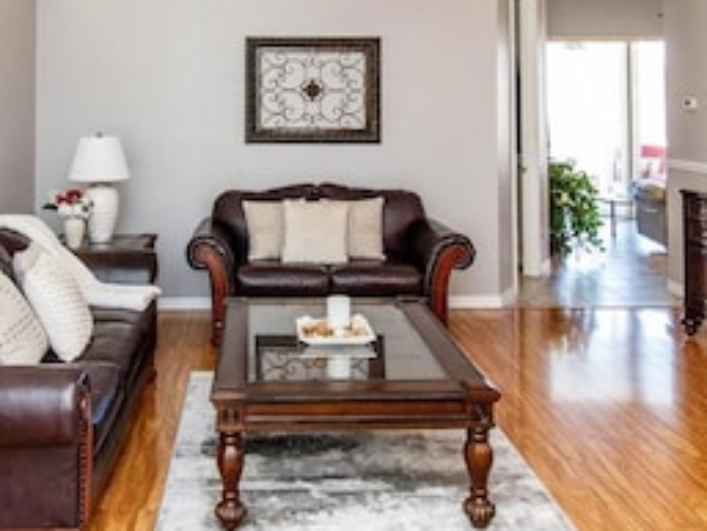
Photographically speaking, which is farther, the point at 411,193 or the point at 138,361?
the point at 411,193

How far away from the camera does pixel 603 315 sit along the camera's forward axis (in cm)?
693

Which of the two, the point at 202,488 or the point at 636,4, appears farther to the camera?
the point at 636,4

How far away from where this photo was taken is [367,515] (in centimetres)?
328

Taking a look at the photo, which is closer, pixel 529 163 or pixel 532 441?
pixel 532 441

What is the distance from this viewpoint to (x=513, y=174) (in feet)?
24.9

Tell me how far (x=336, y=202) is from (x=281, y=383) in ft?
10.4

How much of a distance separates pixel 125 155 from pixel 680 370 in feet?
13.3

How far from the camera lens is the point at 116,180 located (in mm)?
5883

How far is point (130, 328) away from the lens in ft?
13.4

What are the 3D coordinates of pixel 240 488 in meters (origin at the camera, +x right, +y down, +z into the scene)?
(-0.44, 0.86, 3.45)

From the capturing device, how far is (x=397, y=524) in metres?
3.21

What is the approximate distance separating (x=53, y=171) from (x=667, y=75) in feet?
16.7

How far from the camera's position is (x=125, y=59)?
6.57 meters

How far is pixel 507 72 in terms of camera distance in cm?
715

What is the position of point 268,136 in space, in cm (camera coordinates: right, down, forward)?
(-66, -99, 669)

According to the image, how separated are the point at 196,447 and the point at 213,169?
317 cm

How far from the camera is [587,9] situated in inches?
406

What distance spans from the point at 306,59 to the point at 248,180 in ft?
3.34

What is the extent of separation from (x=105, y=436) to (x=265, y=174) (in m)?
3.79

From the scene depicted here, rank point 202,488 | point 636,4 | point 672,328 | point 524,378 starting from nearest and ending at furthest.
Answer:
point 202,488 → point 524,378 → point 672,328 → point 636,4

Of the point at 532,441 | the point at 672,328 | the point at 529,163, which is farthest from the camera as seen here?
the point at 529,163

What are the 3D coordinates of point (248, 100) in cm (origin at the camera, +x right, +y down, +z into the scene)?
(-80, -126, 665)
